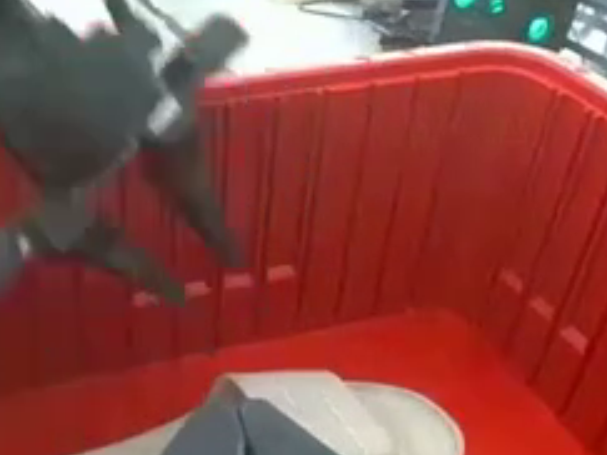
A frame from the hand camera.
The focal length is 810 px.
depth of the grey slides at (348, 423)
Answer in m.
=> 0.475m
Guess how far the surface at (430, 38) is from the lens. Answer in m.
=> 3.640m
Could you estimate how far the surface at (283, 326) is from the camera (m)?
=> 0.594m
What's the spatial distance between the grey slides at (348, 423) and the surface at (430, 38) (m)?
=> 3.324m
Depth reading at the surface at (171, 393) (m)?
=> 0.541m
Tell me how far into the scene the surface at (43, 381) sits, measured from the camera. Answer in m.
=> 0.525m
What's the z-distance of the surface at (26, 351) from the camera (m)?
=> 0.506m
